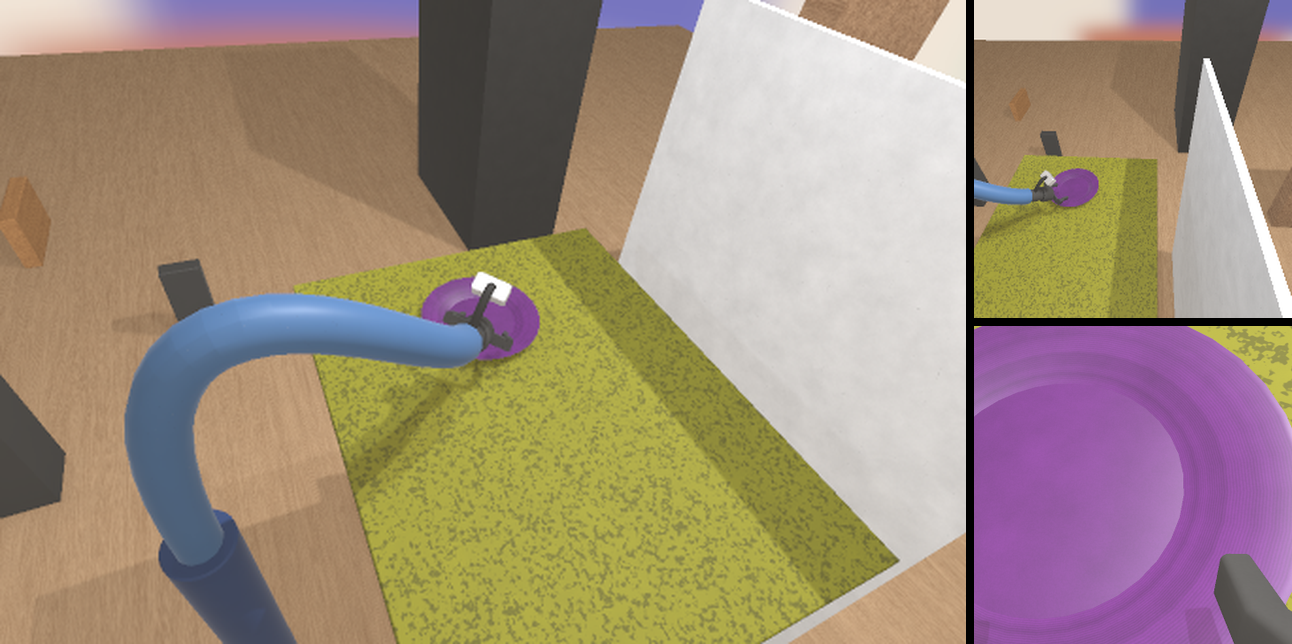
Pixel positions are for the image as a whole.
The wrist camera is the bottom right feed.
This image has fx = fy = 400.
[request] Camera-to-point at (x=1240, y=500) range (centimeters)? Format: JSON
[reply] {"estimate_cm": 17.1}
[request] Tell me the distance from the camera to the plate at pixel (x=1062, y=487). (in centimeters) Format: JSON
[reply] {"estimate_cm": 18.7}
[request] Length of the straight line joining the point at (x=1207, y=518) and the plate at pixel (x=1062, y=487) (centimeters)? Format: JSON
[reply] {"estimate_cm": 6.7}
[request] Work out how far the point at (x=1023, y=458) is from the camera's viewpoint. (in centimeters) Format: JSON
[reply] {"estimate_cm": 19.6}
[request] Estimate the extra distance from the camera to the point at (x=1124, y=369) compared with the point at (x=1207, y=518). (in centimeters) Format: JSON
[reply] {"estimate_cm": 4.4}
